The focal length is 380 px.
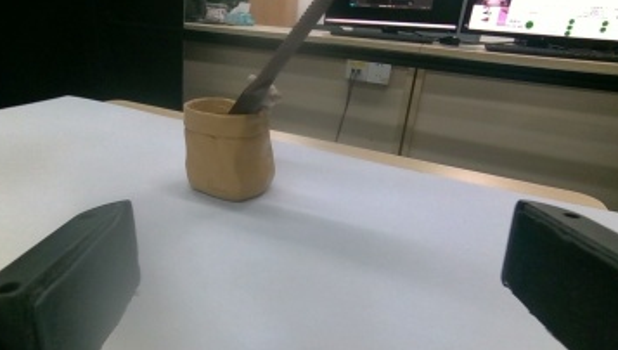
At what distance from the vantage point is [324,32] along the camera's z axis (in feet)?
5.705

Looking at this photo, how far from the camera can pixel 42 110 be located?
1.785 feet

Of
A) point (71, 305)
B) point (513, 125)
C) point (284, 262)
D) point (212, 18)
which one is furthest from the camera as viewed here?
point (212, 18)

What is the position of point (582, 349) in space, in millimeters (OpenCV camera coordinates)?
(50, 32, 71)

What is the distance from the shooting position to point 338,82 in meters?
1.538

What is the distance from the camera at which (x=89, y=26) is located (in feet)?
4.529

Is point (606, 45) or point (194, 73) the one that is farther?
point (194, 73)

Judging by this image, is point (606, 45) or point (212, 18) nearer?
point (606, 45)

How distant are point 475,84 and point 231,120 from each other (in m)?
1.269

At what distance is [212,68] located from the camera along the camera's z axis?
172.4 cm

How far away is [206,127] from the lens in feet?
1.026

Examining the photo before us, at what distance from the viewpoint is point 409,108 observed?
1.482 m

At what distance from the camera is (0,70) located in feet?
4.078

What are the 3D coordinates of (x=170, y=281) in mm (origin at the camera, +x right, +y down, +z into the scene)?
(-88, 67, 231)

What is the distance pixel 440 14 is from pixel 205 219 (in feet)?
5.425

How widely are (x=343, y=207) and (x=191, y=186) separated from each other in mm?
145

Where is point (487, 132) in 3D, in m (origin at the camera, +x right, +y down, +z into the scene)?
(0.640, -0.152, 1.401)

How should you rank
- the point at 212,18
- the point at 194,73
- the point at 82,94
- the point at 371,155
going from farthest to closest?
1. the point at 212,18
2. the point at 194,73
3. the point at 82,94
4. the point at 371,155

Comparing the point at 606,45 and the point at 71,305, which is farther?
the point at 606,45

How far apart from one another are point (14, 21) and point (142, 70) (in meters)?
0.442

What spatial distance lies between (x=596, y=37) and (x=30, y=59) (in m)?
2.088

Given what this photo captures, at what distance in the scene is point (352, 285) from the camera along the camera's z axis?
243 mm

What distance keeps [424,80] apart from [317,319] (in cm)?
135.5
